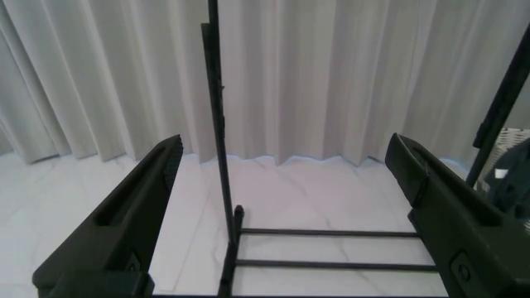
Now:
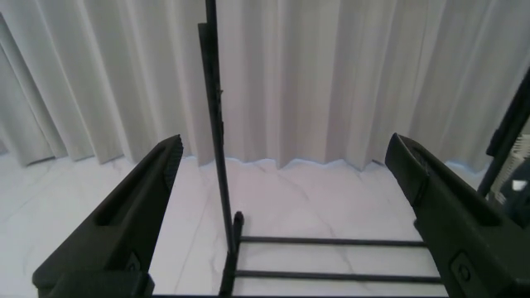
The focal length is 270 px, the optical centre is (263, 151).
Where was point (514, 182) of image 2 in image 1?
[497, 170]
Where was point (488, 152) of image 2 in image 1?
[474, 144]
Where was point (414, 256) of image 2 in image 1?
[408, 246]
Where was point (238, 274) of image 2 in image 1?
[238, 263]
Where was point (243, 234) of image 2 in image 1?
[244, 226]
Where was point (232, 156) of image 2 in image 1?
[232, 153]
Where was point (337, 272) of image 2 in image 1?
[334, 262]
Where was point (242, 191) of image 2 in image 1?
[242, 187]
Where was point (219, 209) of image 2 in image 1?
[220, 203]
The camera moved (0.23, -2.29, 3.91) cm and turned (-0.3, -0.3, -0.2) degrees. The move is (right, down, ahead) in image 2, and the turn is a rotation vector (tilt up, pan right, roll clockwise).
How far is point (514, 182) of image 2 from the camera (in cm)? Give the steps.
Same point in image 1: (497, 170)
Lens distortion: small
With the camera's turn undone = (497, 170) rotated by (0.3, 0.3, 0.2) degrees = (499, 169)
Parallax in x = 499 − 514 = -15 px
Pixels from centre = 499 − 263 = 236 px
Depth = (focal length × move right − pixels from centre × move ahead) / parallax = (270 × 0.23 − 236 × 3.91) / (-15) = (62.1 − 922.76) / (-15) = -860.66 / (-15) = 57.4 cm
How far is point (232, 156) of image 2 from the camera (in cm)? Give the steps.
Same point in image 1: (232, 153)
Lens distortion: small
With the camera's turn undone = (232, 153) rotated by (0.3, 0.3, 0.2) degrees = (233, 151)
Parallax in y = 151 − 156 = -5 px, too small to triangulate
Estimated depth ≈ 147.8 cm
